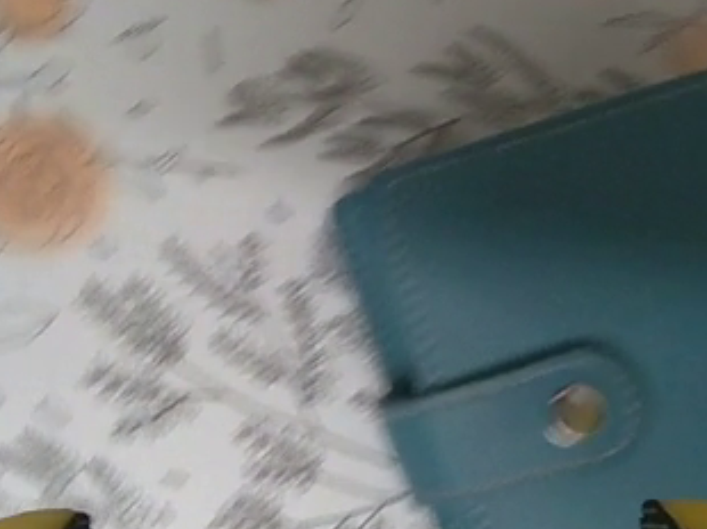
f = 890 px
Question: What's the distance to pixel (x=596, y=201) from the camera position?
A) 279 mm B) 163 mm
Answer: B

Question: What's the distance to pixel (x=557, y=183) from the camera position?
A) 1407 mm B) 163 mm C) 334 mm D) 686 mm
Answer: B

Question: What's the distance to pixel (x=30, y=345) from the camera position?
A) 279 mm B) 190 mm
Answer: B

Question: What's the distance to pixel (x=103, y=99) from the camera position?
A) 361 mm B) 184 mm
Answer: B

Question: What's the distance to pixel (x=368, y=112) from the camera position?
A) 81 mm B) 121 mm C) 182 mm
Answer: C

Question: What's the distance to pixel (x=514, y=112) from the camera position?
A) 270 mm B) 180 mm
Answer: B

